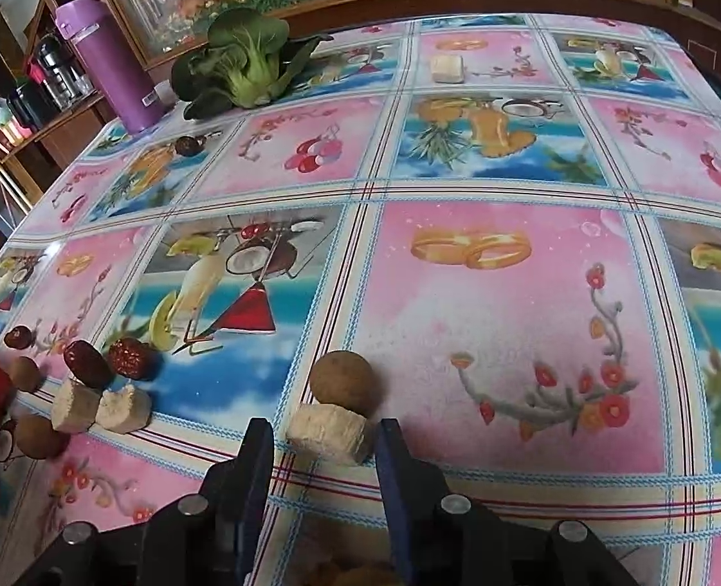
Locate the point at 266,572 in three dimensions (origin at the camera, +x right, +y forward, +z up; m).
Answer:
(-0.029, 0.102, -0.089)

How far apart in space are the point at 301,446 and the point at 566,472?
0.086 metres

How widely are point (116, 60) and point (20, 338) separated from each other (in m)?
0.371

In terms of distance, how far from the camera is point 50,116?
1189 millimetres

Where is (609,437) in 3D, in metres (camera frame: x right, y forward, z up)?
(0.085, 0.107, -0.045)

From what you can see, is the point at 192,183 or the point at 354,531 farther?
the point at 192,183

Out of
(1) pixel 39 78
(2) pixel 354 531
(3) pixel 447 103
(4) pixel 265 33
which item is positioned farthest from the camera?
(1) pixel 39 78

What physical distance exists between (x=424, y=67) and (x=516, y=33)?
128mm

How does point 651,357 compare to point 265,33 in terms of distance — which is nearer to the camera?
point 651,357

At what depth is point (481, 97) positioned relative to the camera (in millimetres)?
268

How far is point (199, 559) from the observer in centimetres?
6.0

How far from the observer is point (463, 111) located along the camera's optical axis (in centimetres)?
25.5

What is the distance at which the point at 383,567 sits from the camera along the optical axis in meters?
0.098

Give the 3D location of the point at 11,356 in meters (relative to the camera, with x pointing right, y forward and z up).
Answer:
(-0.260, 0.208, -0.042)

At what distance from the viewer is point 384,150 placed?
237mm

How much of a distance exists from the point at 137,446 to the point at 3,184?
7.406 ft

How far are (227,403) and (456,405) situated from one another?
0.289 feet

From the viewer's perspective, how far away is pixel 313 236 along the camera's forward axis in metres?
0.199

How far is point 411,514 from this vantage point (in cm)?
7.3

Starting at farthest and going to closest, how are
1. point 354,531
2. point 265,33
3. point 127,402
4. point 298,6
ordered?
1. point 298,6
2. point 265,33
3. point 127,402
4. point 354,531

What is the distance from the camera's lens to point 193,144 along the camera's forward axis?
0.309m

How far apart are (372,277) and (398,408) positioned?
0.062 m

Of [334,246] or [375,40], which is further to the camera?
[375,40]
